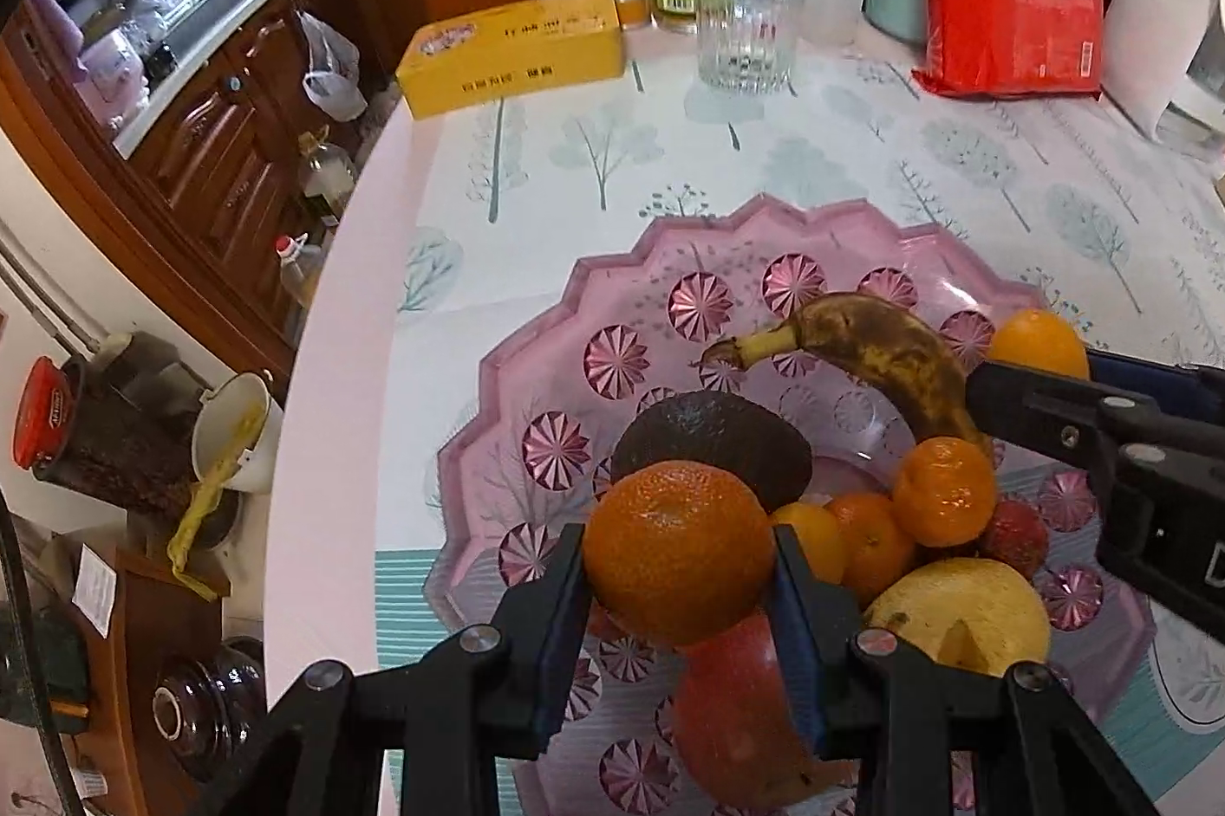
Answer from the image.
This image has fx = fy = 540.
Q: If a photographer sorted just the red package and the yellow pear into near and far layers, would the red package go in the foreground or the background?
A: The background
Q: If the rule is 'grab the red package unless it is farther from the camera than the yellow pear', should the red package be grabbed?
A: No
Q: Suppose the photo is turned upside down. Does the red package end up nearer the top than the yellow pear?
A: No
